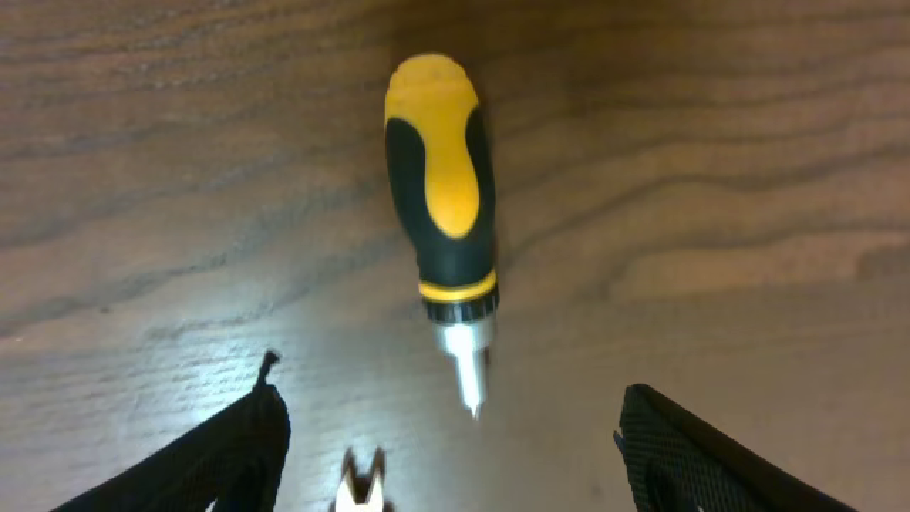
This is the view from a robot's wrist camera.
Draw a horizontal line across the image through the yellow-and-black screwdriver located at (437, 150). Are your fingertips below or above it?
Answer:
below
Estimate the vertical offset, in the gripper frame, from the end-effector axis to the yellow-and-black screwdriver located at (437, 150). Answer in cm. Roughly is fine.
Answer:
up by 5cm
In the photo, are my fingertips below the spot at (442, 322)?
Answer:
yes
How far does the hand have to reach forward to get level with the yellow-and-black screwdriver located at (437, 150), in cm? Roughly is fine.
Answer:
5cm
